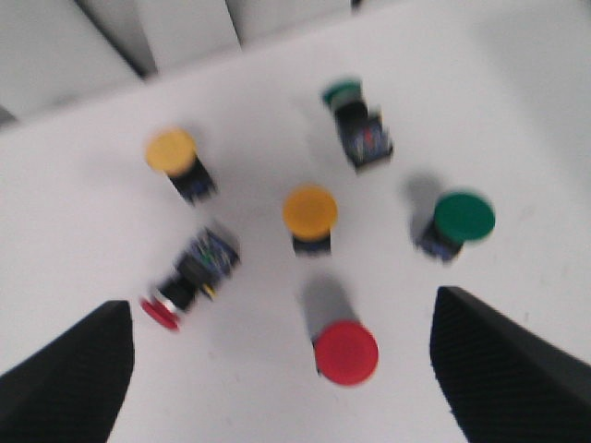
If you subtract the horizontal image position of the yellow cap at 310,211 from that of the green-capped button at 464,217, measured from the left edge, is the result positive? Yes
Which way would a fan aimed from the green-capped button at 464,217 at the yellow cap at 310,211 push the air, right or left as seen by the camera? Left
